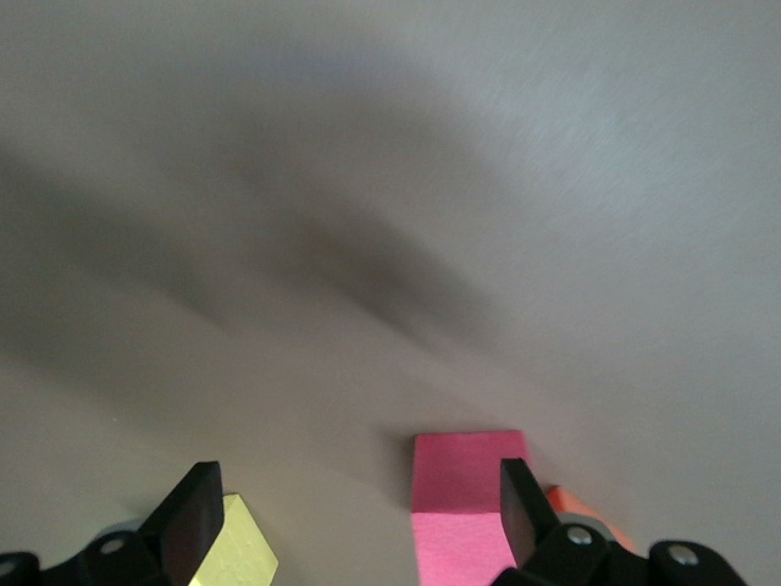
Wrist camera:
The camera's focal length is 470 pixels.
Prompt: Which direction and how far sideways to align the fingertips with the red block at (463, 508) in mm?
Response: 44 mm to the right

Prompt: Should the gripper go up or down in the onboard camera view so it's aimed squarely at the red block at (463, 508)?
Response: down

Prompt: 70 mm forward along the gripper axis — would that still leave it short of the red block at (463, 508)?
Response: no

